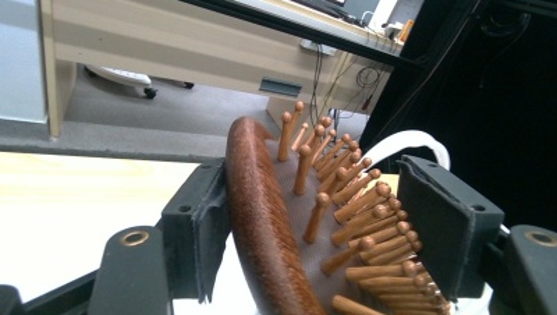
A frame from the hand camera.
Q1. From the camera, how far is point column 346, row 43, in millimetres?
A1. 1065 mm, roughly.

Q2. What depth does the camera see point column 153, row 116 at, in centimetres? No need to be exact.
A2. I'd say 156 cm.

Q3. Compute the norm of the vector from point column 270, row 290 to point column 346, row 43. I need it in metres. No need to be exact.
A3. Close to 1.12 m.

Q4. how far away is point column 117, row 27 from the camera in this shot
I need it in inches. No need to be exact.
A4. I'd say 42 in.

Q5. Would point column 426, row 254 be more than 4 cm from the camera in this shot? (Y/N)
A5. Y

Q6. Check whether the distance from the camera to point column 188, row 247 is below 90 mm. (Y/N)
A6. Y

